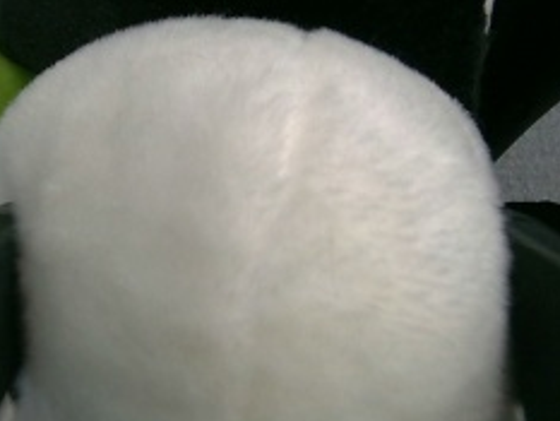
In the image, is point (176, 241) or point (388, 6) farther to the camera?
point (388, 6)

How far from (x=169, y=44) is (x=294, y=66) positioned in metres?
0.021

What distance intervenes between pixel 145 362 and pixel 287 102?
0.043 meters

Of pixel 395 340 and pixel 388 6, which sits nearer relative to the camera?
pixel 395 340

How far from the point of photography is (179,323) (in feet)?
0.239

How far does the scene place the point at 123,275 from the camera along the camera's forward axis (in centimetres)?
7.5

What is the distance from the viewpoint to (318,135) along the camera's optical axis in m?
0.078

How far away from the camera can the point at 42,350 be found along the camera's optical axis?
0.256 feet

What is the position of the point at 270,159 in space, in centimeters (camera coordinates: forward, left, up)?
(7.5, 0.2, 0.7)

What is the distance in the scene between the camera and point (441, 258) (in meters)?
0.079

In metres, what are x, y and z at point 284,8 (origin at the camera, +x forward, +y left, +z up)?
(0.126, -0.001, 0.049)

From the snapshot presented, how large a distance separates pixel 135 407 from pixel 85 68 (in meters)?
0.056

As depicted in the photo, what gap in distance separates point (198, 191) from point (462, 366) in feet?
0.147

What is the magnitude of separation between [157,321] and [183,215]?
1.6 cm

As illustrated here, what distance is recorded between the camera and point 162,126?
0.256 feet

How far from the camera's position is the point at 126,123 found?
0.080 metres

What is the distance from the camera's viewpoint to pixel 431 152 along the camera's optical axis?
0.083 meters

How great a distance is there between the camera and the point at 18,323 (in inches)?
3.10

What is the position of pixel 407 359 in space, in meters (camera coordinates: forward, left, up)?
(0.076, -0.017, -0.020)

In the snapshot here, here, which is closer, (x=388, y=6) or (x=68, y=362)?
(x=68, y=362)

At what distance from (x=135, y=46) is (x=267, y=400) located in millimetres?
60
